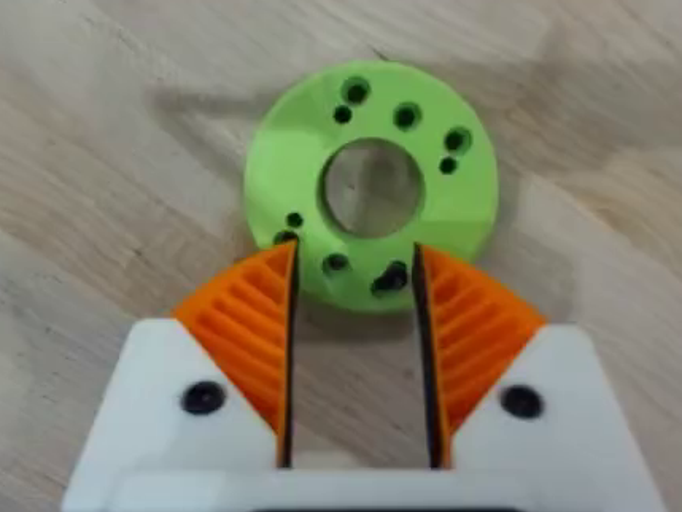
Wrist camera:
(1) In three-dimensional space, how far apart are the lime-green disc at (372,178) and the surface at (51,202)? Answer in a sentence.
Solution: The actual distance between the lime-green disc at (372,178) and the surface at (51,202) is close to 4.9 inches.
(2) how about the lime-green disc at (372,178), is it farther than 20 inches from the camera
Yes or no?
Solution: No
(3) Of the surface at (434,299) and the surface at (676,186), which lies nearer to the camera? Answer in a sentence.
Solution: Comparing how far the surface at (434,299) and the surface at (676,186) are from the camera, the nearer is the surface at (434,299).
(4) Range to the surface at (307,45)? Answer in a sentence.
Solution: The camera is separated from the surface at (307,45) by 8.6 inches.
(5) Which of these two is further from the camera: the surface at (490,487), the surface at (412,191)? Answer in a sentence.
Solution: When the surface at (490,487) and the surface at (412,191) are compared by camera distance, the farther is the surface at (412,191).
